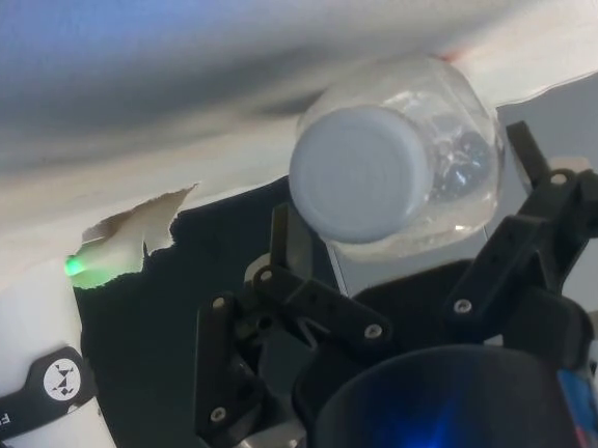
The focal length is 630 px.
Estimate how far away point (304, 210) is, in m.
0.147
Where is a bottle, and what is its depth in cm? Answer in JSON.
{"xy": [398, 160], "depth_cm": 14.0}
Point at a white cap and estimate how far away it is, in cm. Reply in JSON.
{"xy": [360, 180], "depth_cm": 14.2}
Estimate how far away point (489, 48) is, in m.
0.230
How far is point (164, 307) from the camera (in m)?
1.158
